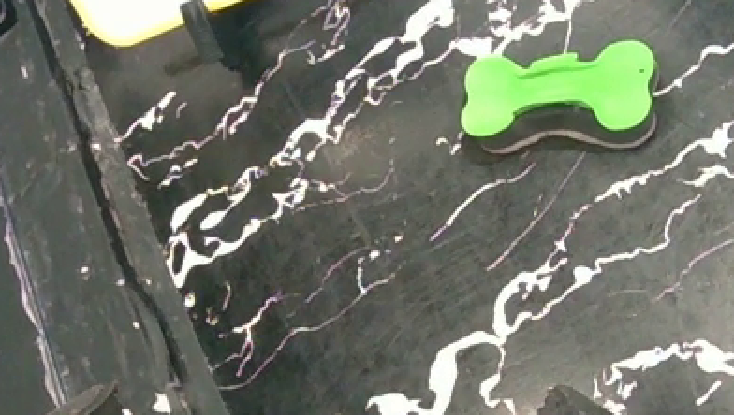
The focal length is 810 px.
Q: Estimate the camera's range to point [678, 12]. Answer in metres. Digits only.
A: 0.331
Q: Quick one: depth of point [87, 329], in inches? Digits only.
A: 17.5
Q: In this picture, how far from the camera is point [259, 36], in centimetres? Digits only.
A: 43.1
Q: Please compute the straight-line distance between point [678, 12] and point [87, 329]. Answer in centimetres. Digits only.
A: 33.3
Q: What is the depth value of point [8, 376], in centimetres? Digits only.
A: 45.9
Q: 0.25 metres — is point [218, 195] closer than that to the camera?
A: No.
